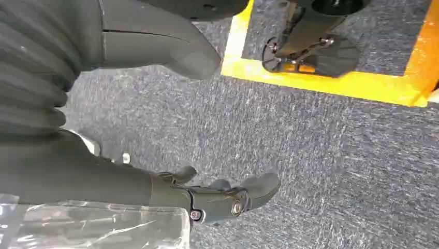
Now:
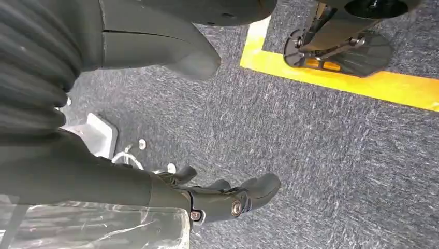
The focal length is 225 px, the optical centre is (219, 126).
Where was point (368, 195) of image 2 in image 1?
[351, 189]
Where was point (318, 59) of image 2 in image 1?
[294, 63]
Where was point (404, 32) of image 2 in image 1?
[367, 36]
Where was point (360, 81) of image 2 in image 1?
[333, 82]
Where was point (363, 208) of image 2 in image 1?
[347, 202]
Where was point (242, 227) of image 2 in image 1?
[232, 234]
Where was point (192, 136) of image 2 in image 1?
[177, 146]
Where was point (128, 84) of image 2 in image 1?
[110, 99]
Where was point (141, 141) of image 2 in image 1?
[124, 155]
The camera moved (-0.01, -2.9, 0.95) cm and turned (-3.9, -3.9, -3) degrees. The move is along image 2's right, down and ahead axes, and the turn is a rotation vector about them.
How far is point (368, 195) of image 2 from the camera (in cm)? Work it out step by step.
Match in image 1: (351, 189)
Lens distortion: small
With the camera's turn undone = (351, 189) rotated by (3.9, 3.9, 3) degrees = (367, 182)
Disparity in y = 182 − 195 = -13 px
Pixels from centre = 182 − 126 = 56 px
Depth = (focal length × move down − pixels from centre × move ahead) / disparity = (225 × (-2.9) − 56 × 0.95) / (-13) = (-652.5 − 53.2) / (-13) = -705.7 / (-13) = 54.3 cm
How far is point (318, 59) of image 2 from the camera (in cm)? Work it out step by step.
Match in image 1: (294, 63)
Lens distortion: small
With the camera's turn undone = (294, 63) rotated by (3.9, 3.9, 3) degrees = (317, 49)
Disparity in y = 49 − 59 = -10 px
Pixels from centre = 49 − 126 = -77 px
Depth = (focal length × move down − pixels from centre × move ahead) / disparity = (225 × (-2.9) − (-77) × 0.95) / (-10) = (-652.5 − (-73.15)) / (-10) = -579.35 / (-10) = 57.9 cm
